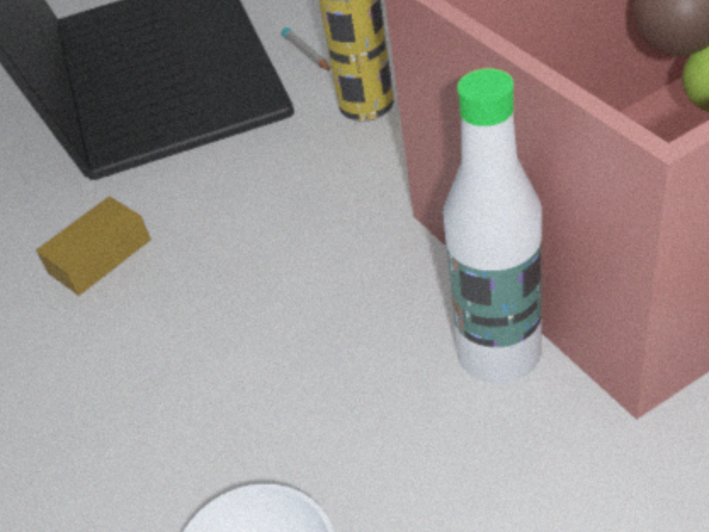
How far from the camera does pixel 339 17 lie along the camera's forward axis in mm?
828

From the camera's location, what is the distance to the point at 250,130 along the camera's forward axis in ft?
3.031

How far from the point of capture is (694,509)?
592 mm

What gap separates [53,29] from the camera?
104.8 centimetres

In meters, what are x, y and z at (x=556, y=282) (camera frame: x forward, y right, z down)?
(0.647, 0.135, 0.011)

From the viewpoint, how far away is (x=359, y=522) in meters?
0.617

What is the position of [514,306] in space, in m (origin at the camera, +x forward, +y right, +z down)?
(0.623, 0.103, 0.026)

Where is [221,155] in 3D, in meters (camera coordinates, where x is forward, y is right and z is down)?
(0.905, -0.124, -0.103)

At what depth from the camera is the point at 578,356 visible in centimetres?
67.0

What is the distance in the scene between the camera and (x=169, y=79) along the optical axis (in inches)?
38.76

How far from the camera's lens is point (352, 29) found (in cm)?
83.5

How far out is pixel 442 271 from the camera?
76.2 centimetres
